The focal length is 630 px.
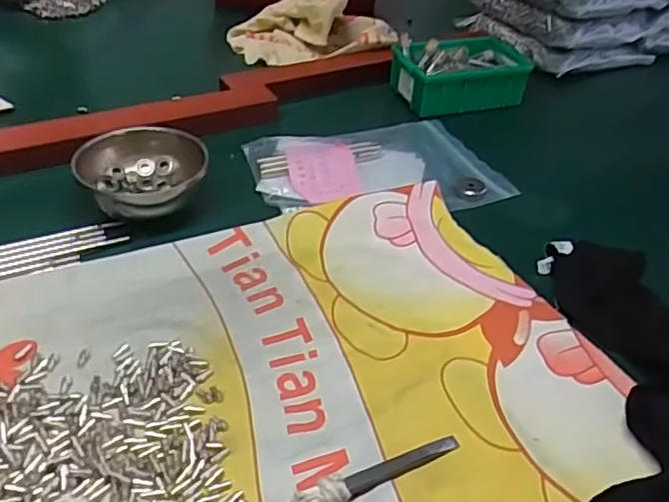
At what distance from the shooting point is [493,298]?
0.482 meters

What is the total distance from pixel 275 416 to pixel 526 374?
0.562 ft

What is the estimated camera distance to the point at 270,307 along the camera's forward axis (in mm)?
468

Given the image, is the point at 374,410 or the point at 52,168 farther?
the point at 52,168

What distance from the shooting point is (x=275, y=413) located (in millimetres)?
393

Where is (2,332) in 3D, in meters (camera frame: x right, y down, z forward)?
(-0.225, 0.055, 0.428)

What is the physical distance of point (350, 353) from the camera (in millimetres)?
434

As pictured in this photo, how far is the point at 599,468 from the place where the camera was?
364 millimetres

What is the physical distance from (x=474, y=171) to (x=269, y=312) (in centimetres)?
27.3

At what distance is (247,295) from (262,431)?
12.2 centimetres

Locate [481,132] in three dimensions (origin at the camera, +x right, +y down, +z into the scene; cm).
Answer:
(16.5, -13.2, 70.8)

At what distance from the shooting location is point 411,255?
52.0cm

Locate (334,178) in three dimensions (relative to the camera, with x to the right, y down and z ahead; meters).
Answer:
(0.000, -0.068, 0.593)

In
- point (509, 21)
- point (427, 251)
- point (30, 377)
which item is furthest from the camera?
point (509, 21)

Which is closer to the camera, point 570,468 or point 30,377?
point 570,468

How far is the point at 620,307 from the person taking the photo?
0.446 m

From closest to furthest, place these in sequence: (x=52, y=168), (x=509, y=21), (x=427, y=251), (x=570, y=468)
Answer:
(x=570, y=468) < (x=427, y=251) < (x=52, y=168) < (x=509, y=21)

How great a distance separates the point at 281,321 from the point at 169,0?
0.688 metres

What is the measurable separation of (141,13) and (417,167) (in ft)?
1.894

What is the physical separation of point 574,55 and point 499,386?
520 millimetres

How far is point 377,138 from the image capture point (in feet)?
2.141

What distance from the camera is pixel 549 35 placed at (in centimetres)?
77.1

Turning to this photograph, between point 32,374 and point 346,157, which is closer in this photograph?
point 32,374
